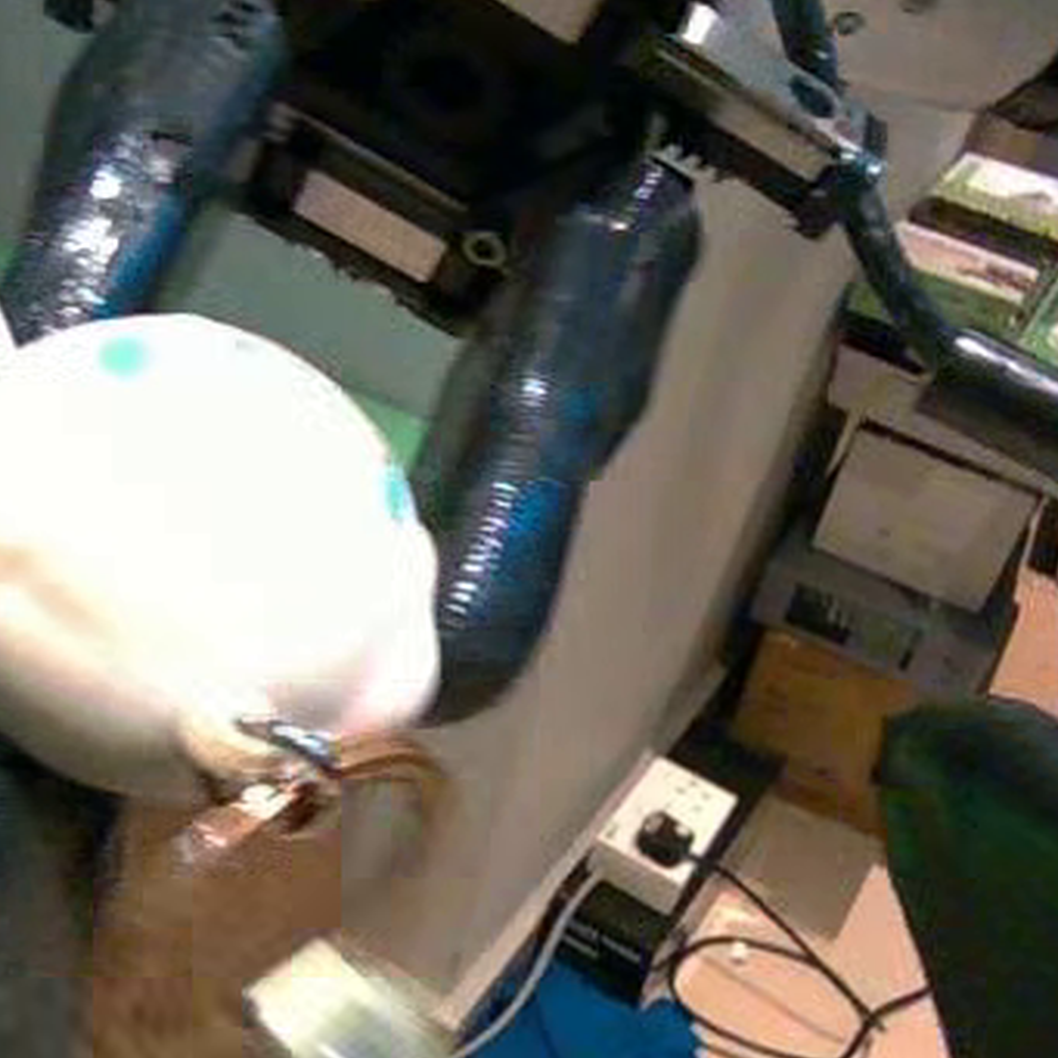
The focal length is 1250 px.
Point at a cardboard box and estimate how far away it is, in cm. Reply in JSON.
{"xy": [919, 519], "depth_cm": 114.4}
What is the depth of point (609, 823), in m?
1.054
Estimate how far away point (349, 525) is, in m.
0.081
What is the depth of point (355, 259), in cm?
15.5
